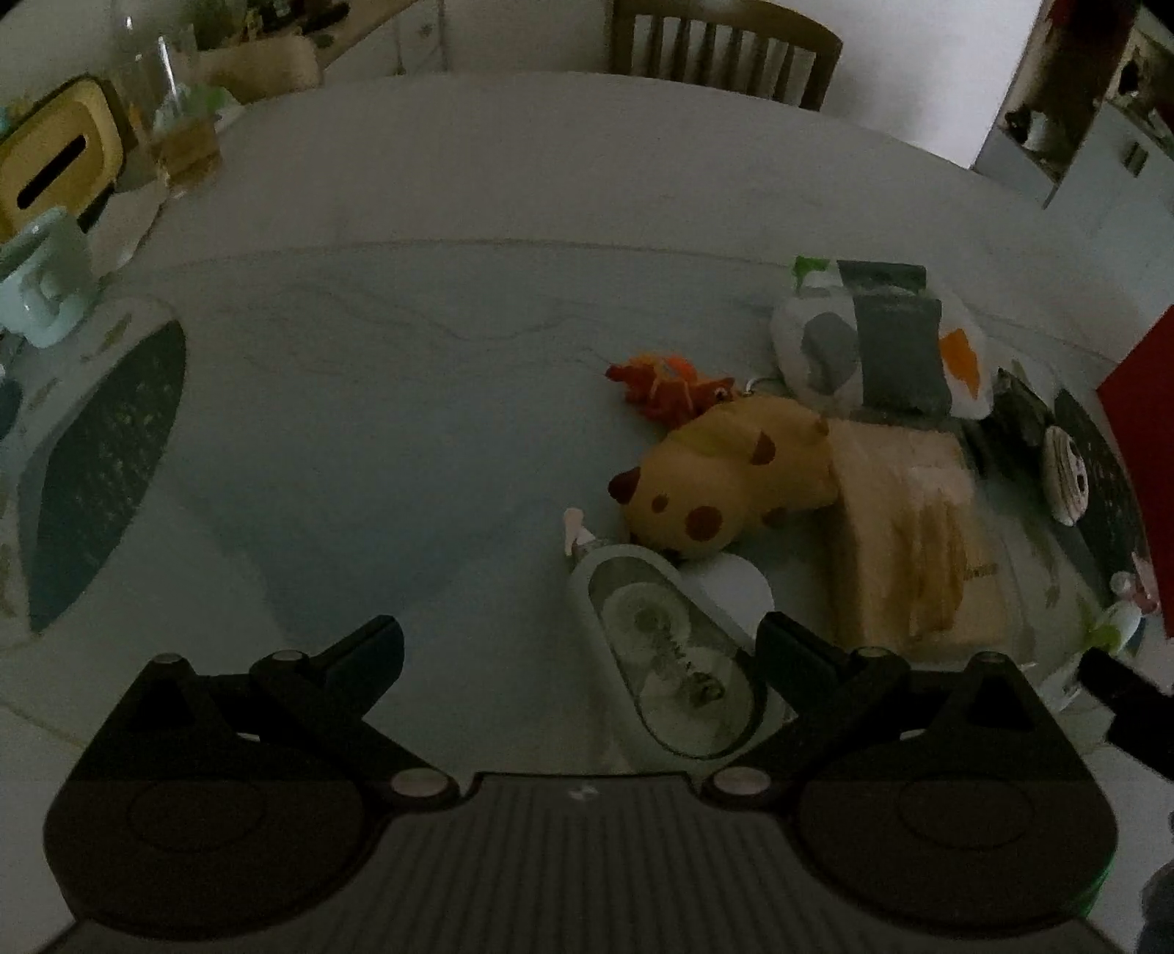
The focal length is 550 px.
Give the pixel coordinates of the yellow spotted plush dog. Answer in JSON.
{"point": [723, 478]}
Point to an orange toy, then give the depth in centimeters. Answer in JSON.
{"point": [672, 386], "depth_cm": 24}
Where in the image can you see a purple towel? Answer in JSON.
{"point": null}
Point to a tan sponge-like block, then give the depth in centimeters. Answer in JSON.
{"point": [910, 544], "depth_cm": 19}
